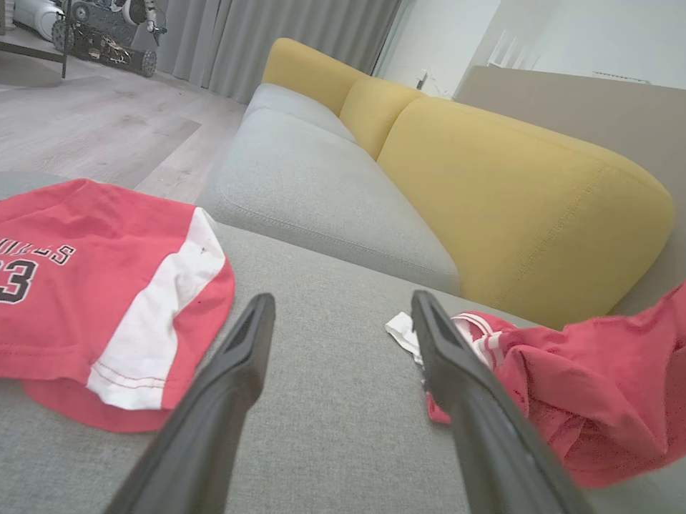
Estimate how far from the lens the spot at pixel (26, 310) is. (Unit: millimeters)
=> 184 millimeters
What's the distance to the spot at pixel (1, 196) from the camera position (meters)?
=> 0.325 meters
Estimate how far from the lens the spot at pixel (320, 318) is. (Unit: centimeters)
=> 33.2 centimeters
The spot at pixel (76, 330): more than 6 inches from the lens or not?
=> yep
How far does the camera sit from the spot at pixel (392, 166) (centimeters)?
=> 145.4 centimeters
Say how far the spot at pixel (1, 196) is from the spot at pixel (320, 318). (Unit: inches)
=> 13.1 inches
